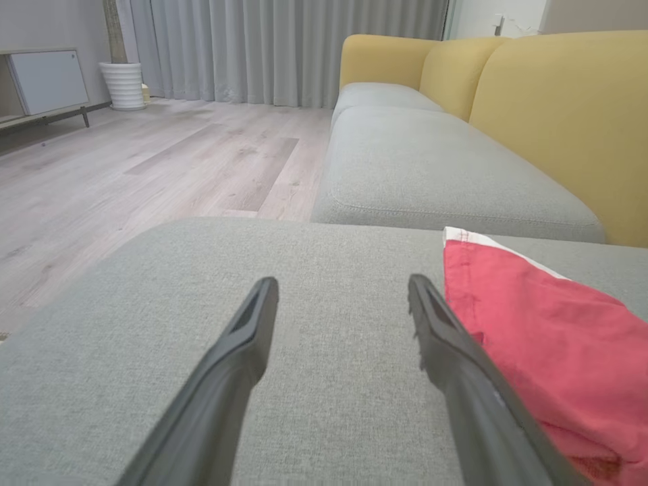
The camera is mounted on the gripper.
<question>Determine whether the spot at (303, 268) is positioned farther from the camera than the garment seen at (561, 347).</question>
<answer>Yep.</answer>
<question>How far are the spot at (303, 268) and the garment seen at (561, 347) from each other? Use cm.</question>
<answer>~23 centimetres.</answer>
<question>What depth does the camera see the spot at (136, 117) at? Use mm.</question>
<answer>~2710 millimetres.</answer>
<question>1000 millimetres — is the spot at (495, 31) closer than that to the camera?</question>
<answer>Nope.</answer>
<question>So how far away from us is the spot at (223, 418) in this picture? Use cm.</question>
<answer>~6 centimetres.</answer>
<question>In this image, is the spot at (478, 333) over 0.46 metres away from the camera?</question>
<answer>Nope.</answer>
